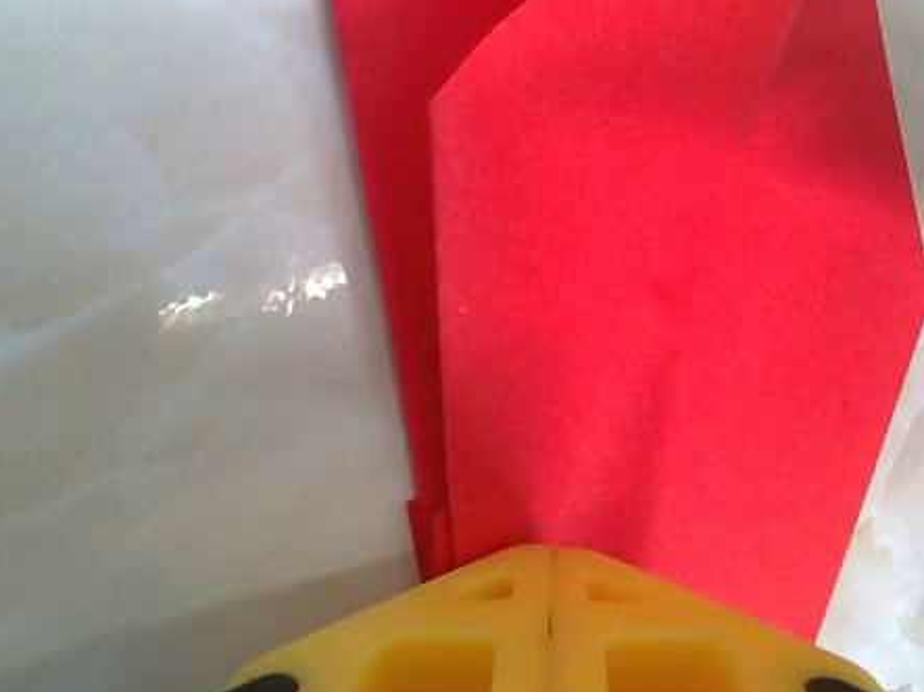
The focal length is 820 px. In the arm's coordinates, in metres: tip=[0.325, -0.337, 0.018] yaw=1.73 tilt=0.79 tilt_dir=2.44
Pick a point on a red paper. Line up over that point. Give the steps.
Red paper: at (612, 48)
Where the gripper would land: (534, 581)
Gap right in the image ≈ 0.009 m
Gap up in the image ≈ 0.064 m
Image right, in the arm's axes = (cos(yaw), sin(yaw)) = (cos(1.73), sin(1.73)) = (-0.159, 0.987)
Image up, in the arm's axes = (-sin(yaw), cos(yaw)) = (-0.987, -0.159)
Move = gap right * image right + gap up * image up = 0.009 * (-0.159, 0.987) + 0.064 * (-0.987, -0.159) = (-0.065, -0.001) m
Target = tip + move = (0.325, -0.337) + (-0.065, -0.001) = (0.260, -0.338) m
Distance to move = sqrt((-0.065)^2 + (-0.001)^2) = 0.065 m
Already lined up (within 0.02 m)? 0.065 >= 0.02, so no
